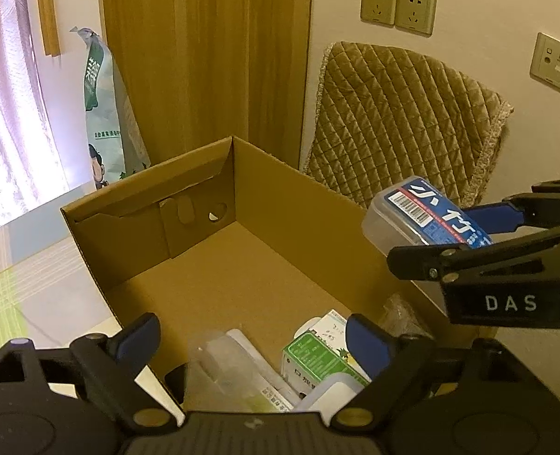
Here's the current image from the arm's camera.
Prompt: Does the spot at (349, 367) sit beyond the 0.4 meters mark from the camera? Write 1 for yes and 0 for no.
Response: 0

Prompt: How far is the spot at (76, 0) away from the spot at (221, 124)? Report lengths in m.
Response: 0.409 meters.

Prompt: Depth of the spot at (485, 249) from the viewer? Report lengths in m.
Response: 0.128 meters.

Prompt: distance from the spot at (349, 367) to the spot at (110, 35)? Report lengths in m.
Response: 0.555 meters.

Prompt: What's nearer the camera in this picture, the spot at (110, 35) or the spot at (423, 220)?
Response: The spot at (423, 220).

